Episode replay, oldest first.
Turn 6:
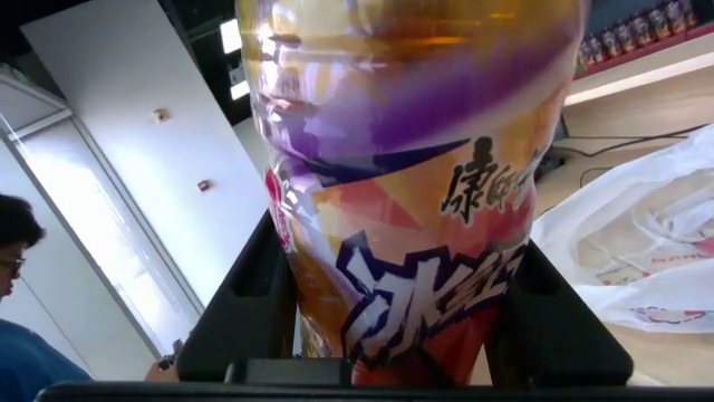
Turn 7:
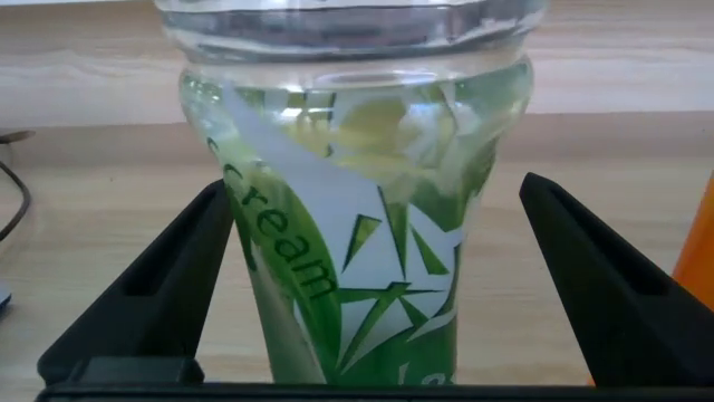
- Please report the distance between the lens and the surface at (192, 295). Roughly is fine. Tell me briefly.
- I'd say 9 centimeters.
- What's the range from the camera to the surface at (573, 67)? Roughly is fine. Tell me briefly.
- 42 centimeters.
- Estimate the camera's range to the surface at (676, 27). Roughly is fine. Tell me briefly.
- Somewhere near 39 centimeters.
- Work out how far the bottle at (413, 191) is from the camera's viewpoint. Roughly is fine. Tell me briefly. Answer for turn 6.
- About 6 centimeters from the camera.
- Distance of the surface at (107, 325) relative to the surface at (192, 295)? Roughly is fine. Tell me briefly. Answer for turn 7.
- Somewhere around 2 centimeters.
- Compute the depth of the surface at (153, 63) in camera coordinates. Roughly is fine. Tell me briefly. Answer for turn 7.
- Looks like 47 centimeters.
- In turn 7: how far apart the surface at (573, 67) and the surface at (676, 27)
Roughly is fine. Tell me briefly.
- Around 10 centimeters, point to point.
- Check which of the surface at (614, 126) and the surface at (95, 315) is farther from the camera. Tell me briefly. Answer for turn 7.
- Looks like the surface at (614, 126).
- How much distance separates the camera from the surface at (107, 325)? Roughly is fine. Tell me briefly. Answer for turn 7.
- I'd say 7 centimeters.
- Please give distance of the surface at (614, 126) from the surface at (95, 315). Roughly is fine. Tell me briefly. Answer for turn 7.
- Around 50 centimeters.
